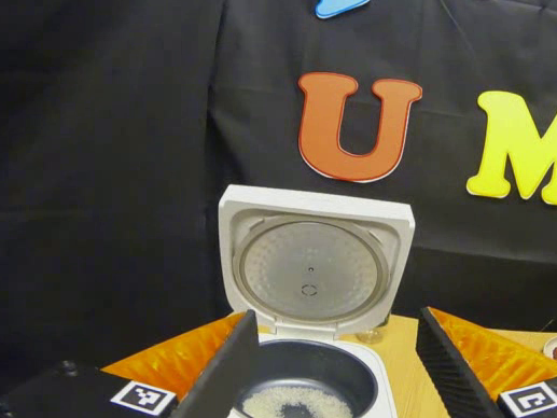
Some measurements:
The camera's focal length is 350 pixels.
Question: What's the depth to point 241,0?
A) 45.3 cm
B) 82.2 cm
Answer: B)

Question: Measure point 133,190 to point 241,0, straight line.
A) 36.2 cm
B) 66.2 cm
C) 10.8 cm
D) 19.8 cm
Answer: B)

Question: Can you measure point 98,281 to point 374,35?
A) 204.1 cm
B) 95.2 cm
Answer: B)

